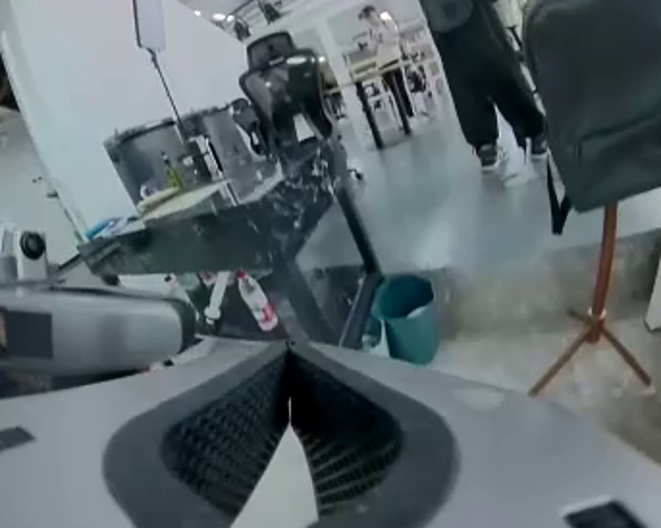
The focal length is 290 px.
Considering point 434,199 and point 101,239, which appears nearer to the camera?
point 101,239

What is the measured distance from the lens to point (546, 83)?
346 mm

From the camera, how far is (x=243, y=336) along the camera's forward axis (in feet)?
3.327

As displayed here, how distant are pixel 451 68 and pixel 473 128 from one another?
35.0 centimetres

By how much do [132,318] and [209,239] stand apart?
0.546 meters

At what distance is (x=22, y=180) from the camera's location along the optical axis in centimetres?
277.5

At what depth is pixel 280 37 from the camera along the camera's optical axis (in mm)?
1390

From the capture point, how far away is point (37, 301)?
81 millimetres

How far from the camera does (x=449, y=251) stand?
1129mm

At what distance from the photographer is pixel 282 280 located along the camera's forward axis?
62.0cm

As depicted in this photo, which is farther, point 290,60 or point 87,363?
point 290,60

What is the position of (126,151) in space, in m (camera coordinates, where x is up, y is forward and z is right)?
(0.720, 1.569, -1.378)

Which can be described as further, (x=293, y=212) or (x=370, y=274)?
(x=370, y=274)

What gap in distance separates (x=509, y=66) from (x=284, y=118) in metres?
1.316

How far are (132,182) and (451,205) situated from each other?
1975 mm

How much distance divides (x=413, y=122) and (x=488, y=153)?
2257mm

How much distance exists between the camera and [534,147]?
143.8cm

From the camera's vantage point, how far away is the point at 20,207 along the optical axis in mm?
2775

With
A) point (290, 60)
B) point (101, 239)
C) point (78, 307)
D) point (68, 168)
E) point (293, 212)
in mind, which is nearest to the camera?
point (78, 307)

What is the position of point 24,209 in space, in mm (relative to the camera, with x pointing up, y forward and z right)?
(570, 2832, -4417)

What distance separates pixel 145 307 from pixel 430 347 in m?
1.116

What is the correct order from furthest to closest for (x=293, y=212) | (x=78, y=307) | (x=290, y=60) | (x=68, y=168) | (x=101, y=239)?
1. (x=290, y=60)
2. (x=68, y=168)
3. (x=101, y=239)
4. (x=293, y=212)
5. (x=78, y=307)

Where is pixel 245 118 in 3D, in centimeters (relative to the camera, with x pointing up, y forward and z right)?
(173.8, 309.8, -100.5)
